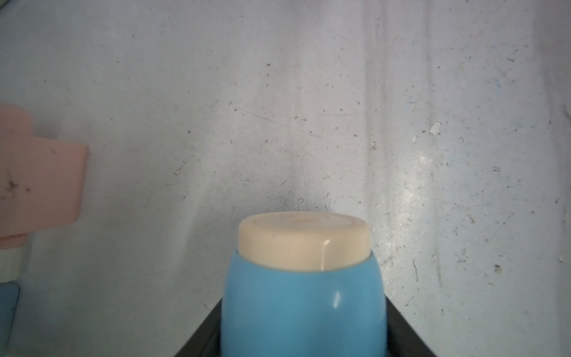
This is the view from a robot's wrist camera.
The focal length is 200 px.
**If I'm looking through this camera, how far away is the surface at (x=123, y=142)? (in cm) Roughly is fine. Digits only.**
13

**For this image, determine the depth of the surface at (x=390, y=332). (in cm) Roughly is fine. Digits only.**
6

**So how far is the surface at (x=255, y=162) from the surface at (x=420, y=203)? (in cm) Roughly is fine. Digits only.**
11

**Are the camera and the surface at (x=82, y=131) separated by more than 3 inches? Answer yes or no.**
Yes

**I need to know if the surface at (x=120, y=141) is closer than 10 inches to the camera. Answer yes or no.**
Yes

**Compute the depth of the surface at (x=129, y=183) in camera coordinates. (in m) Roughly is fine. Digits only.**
0.13

